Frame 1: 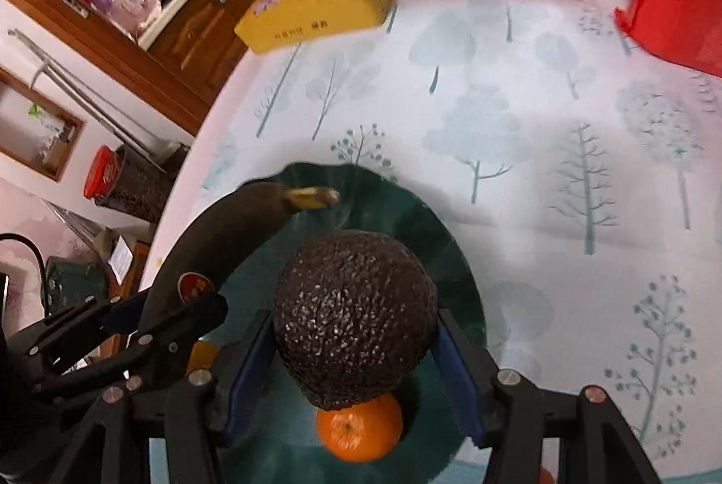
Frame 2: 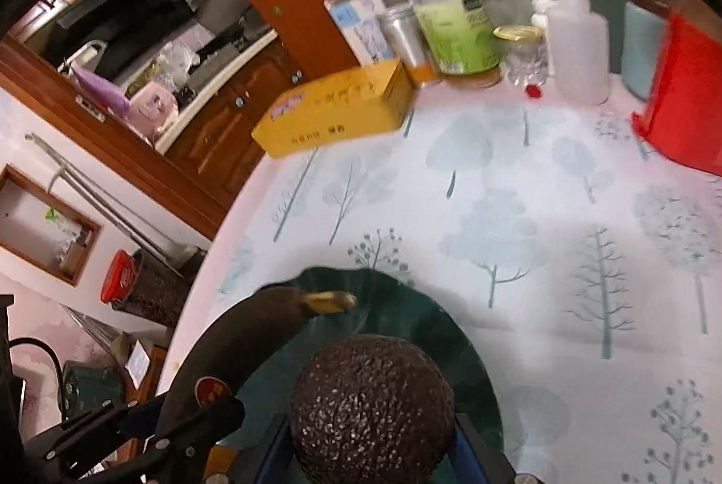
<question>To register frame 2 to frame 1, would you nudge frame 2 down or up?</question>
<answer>up</answer>
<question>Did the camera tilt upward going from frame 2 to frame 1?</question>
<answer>no</answer>
